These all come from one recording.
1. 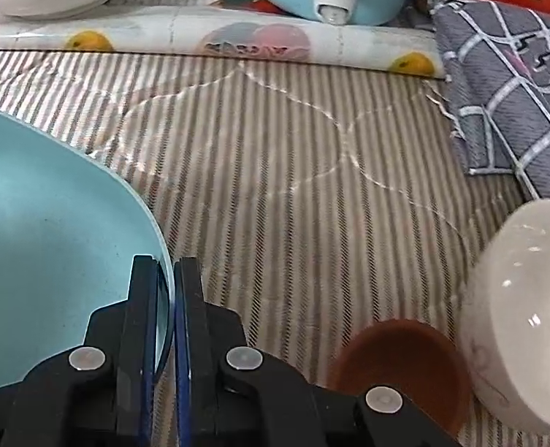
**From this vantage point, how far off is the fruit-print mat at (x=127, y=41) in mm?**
297

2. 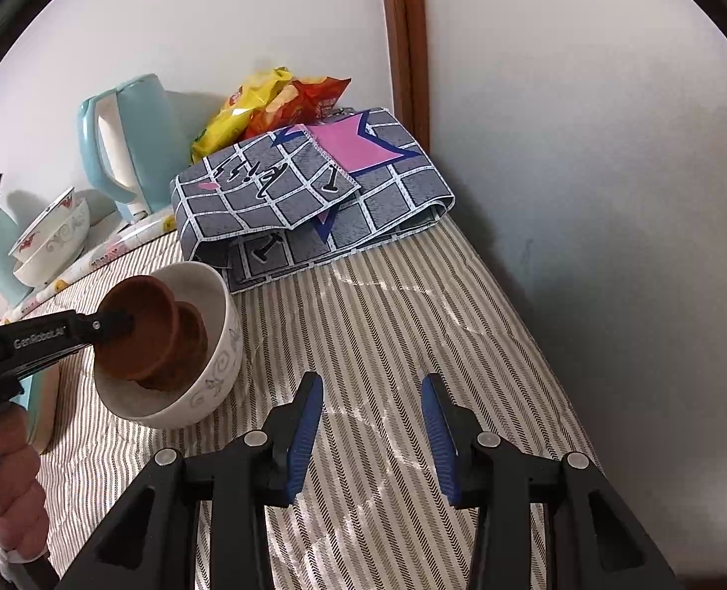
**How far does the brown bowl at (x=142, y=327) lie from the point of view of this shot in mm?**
176

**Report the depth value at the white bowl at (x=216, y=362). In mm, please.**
152

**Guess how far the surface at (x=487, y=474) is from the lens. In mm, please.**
65

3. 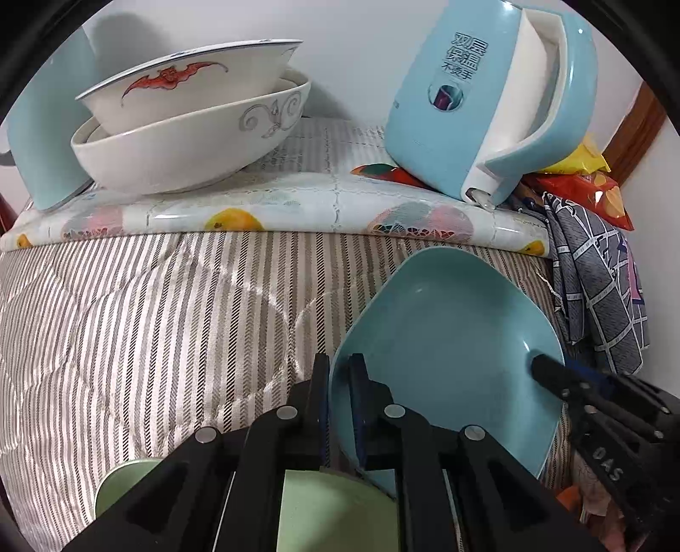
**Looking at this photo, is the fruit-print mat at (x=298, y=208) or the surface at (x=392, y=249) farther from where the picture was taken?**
surface at (x=392, y=249)

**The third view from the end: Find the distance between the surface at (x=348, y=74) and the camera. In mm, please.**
329

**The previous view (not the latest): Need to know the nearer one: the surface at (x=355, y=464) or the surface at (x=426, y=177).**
surface at (x=355, y=464)

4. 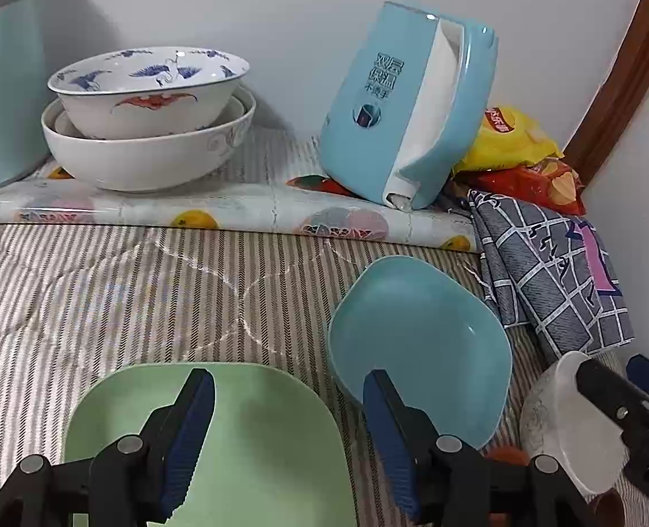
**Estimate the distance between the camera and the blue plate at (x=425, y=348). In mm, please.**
256

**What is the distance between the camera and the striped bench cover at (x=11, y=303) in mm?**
177

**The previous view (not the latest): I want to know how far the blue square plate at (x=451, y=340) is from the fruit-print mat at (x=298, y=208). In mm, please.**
123

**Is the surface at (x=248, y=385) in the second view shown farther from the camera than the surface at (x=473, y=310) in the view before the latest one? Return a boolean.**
true

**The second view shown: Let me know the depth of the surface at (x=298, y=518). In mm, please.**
143

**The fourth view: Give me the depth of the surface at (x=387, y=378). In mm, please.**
109

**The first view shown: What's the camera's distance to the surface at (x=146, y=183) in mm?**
259

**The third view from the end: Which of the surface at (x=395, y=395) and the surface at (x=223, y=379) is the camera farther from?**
surface at (x=395, y=395)

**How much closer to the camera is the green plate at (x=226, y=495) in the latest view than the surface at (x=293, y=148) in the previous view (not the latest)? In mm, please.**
65

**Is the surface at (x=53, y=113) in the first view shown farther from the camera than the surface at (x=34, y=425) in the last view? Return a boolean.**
true

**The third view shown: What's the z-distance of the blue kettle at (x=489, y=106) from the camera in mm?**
125

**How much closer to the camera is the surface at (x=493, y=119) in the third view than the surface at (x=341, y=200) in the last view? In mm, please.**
180

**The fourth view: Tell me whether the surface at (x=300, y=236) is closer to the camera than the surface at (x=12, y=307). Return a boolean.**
false

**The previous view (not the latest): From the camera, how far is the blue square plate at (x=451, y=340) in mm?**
148

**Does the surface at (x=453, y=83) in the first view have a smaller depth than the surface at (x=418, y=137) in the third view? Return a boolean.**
false

